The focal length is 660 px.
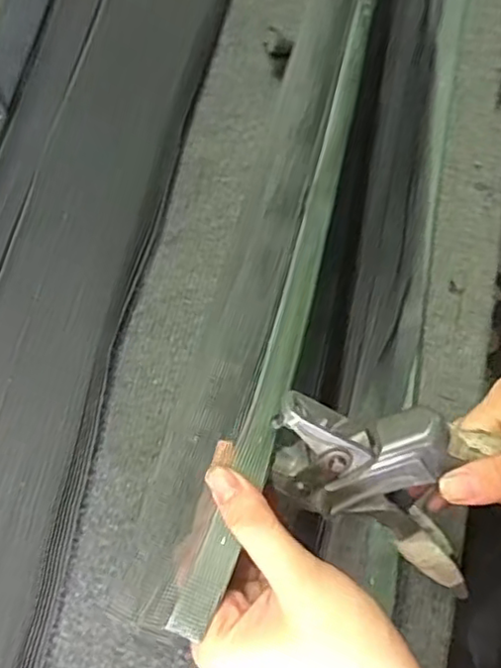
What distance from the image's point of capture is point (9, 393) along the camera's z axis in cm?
45.4

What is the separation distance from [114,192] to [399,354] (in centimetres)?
24.9

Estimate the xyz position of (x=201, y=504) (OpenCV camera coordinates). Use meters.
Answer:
(-0.022, 0.077, 0.291)

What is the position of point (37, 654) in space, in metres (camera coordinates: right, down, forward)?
(-0.139, 0.209, 0.405)

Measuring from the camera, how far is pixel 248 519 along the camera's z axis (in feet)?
0.856

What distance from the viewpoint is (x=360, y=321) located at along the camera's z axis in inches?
18.58

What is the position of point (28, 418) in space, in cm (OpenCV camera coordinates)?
(-15.8, 6.0, 45.2)

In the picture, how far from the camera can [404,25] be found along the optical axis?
0.586 meters

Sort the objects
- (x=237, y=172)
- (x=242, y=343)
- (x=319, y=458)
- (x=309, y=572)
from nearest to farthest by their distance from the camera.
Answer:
1. (x=309, y=572)
2. (x=319, y=458)
3. (x=242, y=343)
4. (x=237, y=172)

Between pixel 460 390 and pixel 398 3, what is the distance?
0.339 meters

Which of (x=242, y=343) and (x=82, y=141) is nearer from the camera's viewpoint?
(x=242, y=343)

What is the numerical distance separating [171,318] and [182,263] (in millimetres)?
47

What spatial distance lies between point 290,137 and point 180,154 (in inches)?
6.16

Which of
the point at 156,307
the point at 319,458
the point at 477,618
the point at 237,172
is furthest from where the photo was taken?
the point at 237,172

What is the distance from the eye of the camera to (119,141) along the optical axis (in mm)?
522

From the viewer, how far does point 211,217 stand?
1.723 ft

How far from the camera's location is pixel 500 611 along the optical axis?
0.382m

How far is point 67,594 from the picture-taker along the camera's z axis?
1.372 feet

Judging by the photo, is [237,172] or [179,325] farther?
[237,172]

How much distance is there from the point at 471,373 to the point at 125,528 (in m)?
0.269

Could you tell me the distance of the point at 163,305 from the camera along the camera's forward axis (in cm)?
49.5

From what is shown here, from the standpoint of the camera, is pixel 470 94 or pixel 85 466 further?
pixel 470 94

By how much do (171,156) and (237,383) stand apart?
0.904 ft
